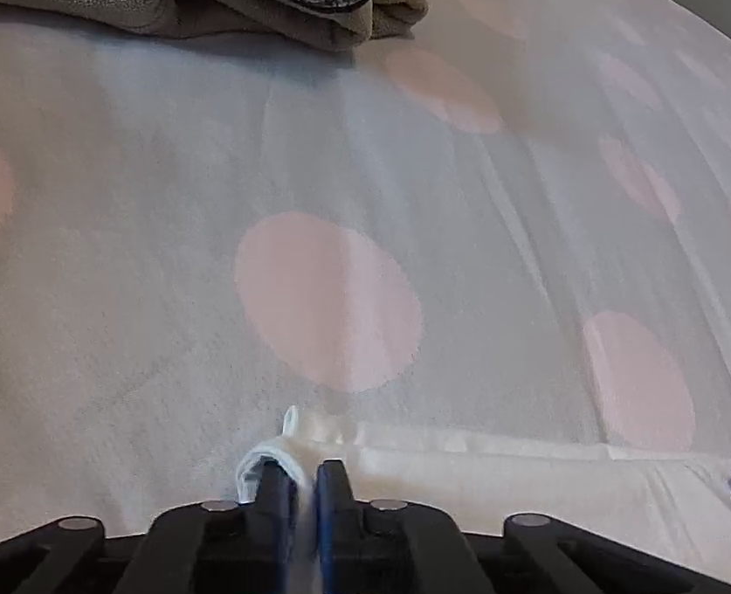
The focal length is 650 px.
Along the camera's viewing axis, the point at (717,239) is 0.410 m out.
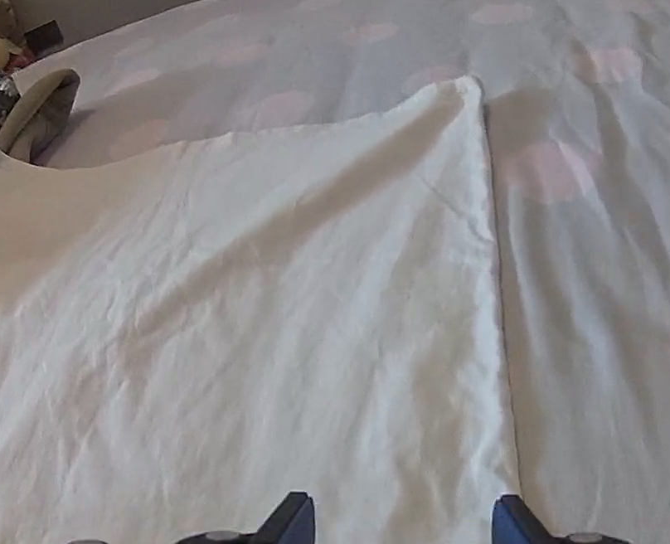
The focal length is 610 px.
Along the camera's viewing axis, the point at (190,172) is 0.513 m out.
